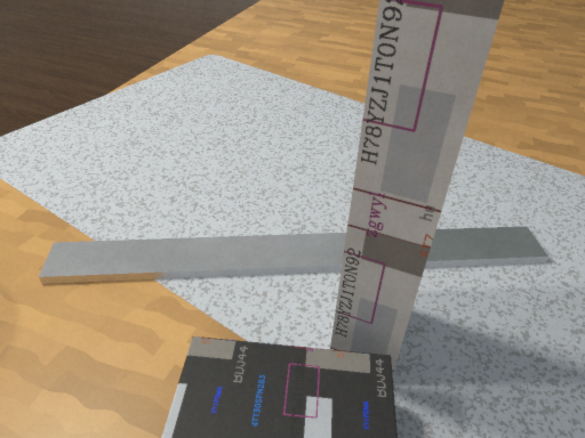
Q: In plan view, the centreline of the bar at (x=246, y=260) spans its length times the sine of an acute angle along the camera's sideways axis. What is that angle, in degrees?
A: 83°
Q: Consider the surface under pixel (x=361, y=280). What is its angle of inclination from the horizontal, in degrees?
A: 90°
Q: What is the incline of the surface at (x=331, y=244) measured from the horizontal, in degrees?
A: 0°
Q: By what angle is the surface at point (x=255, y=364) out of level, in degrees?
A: 0°
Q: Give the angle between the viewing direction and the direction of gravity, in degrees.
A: 51°
